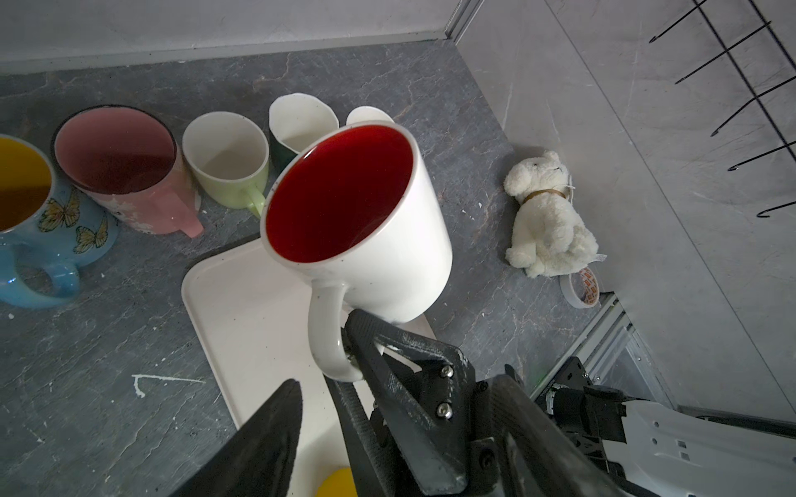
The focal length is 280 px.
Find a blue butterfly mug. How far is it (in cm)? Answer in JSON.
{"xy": [76, 228], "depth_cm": 26.2}
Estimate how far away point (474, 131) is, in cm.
62.3
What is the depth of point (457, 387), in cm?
14.5
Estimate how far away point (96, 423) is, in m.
0.280
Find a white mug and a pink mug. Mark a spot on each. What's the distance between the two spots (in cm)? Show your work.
White mug: pixel (388, 275), depth ≈ 12.5 cm
Pink mug: pixel (117, 154), depth ≈ 29.1 cm
Offset in the image plane ≈ 30.5 cm
Depth offset = 29.1 - 12.5 = 16.6 cm
Straight-line distance = √(offset in the image plane² + depth offset²) = √(30.5² + 16.6²) = 34.7 cm
